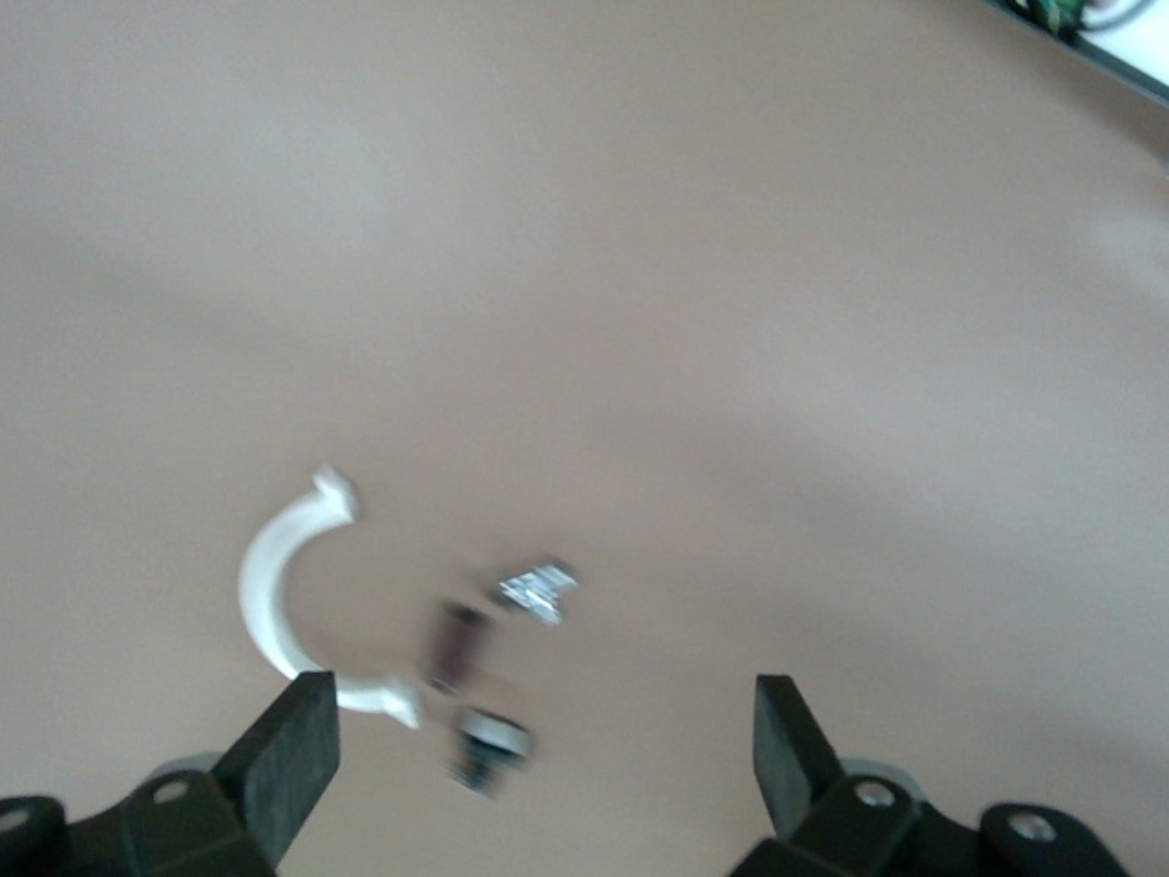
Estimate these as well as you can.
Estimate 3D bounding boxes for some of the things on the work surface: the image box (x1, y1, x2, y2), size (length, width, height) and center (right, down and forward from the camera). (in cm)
silver metal part: [451, 709, 532, 795], [6.3, 5.7, 3.3], [-7.4, 25.4, 56.0] cm

